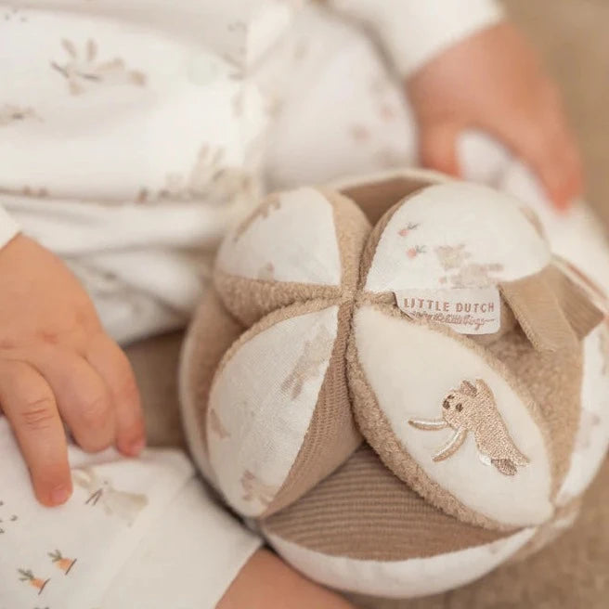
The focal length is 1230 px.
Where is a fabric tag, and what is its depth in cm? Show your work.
Pixel: (455, 307)
Opposite edges: (395, 299), (500, 314)
Span in the image = √((500 − 395)² + (314 − 299)²) = 106 px
Real span ≈ 3.4 cm
Depth = focal length × real span ÷ span in the image = 1230 × 3.4 ÷ 106 = 39.5 cm
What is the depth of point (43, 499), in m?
0.428
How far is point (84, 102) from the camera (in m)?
0.485
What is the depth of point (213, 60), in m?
0.510
